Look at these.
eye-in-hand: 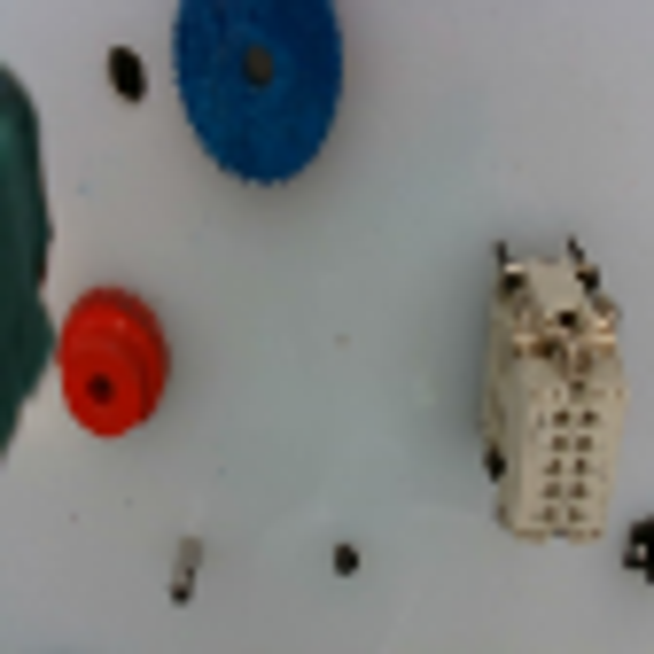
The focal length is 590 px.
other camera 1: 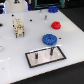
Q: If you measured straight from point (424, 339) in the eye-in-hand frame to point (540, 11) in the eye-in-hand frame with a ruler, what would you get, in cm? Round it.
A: 18
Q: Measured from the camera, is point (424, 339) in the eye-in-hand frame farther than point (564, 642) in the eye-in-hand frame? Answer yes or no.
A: no
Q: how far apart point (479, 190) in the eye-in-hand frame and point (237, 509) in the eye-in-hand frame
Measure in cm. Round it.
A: 24
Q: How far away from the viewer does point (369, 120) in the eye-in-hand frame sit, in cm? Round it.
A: 27
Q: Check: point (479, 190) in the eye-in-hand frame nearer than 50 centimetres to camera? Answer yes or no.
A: yes
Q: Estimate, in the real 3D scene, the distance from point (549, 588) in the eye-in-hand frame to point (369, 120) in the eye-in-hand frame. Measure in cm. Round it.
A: 30
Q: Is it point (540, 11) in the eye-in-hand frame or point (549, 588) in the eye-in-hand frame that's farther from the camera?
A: point (549, 588) in the eye-in-hand frame
